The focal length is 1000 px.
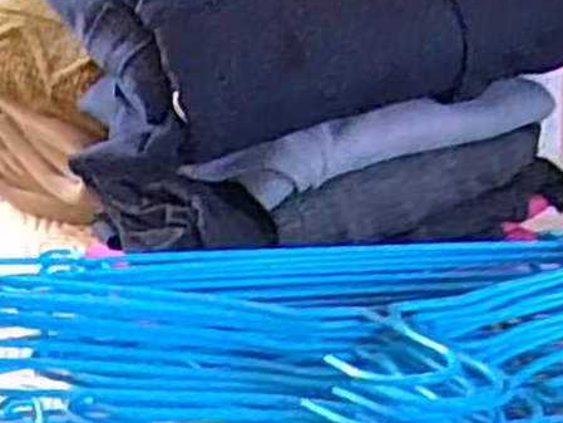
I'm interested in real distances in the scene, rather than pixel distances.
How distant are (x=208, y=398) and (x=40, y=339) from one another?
0.107m

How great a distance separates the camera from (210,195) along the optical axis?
2.017 feet

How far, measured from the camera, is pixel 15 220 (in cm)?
83.4

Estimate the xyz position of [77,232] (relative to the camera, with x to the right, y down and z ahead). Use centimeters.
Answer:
(-17.2, 1.8, 82.4)

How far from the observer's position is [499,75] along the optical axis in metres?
0.705

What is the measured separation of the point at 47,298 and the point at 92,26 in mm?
163

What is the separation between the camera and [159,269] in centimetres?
57.3

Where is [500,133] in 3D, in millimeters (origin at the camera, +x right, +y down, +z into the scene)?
(149, -53, 722)

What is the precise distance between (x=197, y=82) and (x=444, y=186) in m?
0.226

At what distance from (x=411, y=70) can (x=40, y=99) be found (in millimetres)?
275

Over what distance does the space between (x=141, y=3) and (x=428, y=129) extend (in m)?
0.217

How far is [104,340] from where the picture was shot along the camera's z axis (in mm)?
546

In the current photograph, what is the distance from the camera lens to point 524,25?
702 mm

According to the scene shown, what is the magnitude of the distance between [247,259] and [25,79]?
27.1 cm

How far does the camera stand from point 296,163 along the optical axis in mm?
598

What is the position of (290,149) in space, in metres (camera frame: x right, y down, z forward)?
(0.004, -0.036, 0.603)

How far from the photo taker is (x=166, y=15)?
54.2 centimetres

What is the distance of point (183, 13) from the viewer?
1.782 feet
